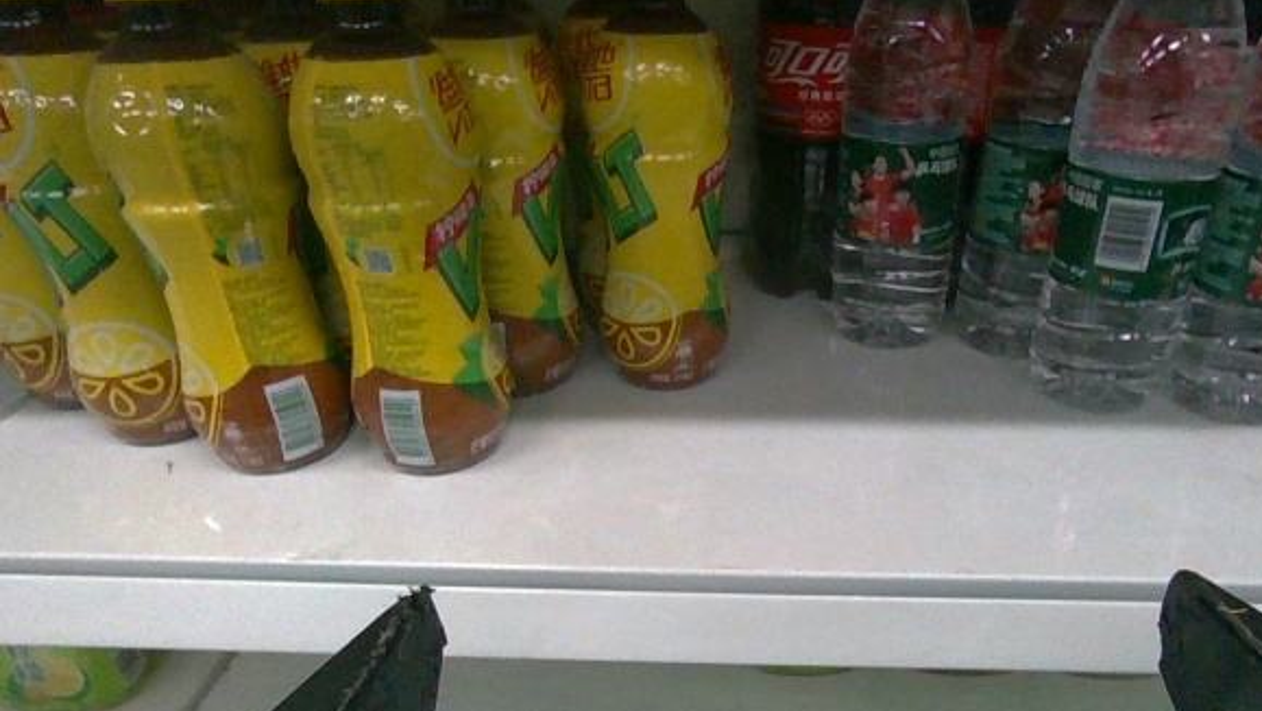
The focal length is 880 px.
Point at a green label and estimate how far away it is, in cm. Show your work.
Position in the image: (1130, 232)
Edges: (1062, 220), (1199, 245)
Apparent size = √((1199 − 1062)² + (245 − 220)²) = 139 px
Real size ≈ 5.9 cm
Depth = focal length × real size / apparent size = 880 × 5.9 / 139 = 37.4 cm
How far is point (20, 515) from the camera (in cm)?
35.7
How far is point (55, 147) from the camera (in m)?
0.331
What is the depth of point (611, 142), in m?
0.382
